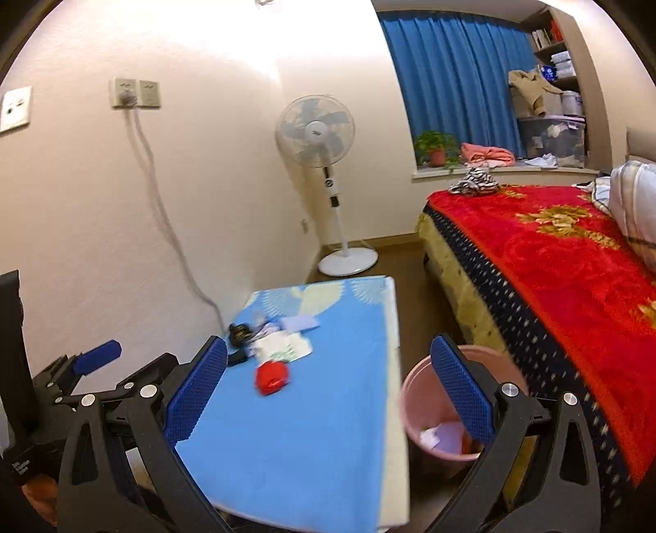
Query: The spot at column 233, row 210 vs the spot at column 162, row 233: how much deeper into the scene is the first?
1) 31.5 cm
2) 63.3 cm
Result: 1) 31.5 cm
Query: What's the z-distance of the spot at column 297, row 121 from the camera?
1) 63.6 cm
2) 120.1 cm
Result: 2) 120.1 cm
Query: The spot at column 392, row 441 is further than the spot at column 194, row 381 by how much?
1) 23.3 cm
2) 6.2 cm
3) 45.1 cm
4) 12.0 cm
Result: 1) 23.3 cm
Query: The spot at column 217, row 261 is how far from the camera?
1) 19.2 cm
2) 36.5 cm
3) 69.6 cm
4) 132.7 cm
Result: 3) 69.6 cm
